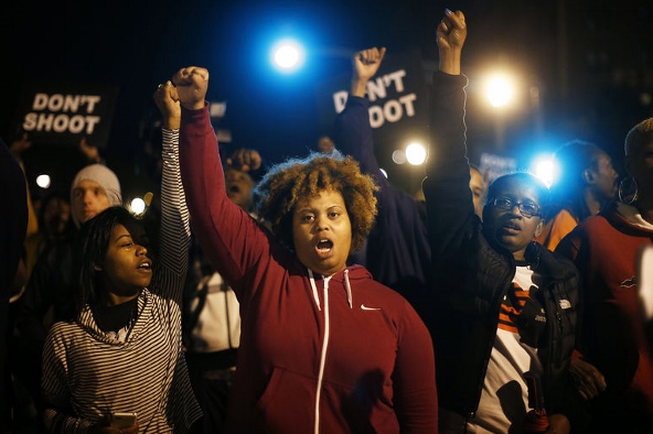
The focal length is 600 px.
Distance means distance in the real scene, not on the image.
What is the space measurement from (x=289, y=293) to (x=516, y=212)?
1.38 metres

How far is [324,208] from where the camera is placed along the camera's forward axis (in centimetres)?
271

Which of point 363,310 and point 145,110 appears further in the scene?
point 145,110

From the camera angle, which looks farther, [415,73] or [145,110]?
[145,110]

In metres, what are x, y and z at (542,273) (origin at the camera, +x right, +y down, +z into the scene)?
(1.11, 0.29, 3.09)

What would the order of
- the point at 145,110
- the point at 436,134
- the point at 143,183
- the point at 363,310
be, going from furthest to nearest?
the point at 145,110 → the point at 143,183 → the point at 436,134 → the point at 363,310

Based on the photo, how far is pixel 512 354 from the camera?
2937 millimetres

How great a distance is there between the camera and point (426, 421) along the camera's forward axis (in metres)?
2.60

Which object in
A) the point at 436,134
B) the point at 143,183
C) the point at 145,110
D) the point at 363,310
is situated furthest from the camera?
the point at 145,110

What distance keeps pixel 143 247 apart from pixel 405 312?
4.35ft

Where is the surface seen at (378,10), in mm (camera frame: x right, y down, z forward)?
(1044, -4119, 11967)

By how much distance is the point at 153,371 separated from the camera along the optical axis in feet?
9.07

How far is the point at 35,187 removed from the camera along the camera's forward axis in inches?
262

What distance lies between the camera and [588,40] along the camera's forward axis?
86.9 feet

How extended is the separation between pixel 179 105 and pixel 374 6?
397 inches

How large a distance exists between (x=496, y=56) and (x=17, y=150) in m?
10.8

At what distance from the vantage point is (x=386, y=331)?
259 centimetres

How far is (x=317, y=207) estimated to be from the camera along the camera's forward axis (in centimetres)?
271

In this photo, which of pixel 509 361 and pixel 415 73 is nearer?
pixel 509 361

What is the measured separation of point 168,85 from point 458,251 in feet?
5.36

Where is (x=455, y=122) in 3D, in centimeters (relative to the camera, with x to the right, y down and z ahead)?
(66, -48, 307)

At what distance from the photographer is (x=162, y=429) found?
109 inches

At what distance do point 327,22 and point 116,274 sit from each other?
10236 millimetres
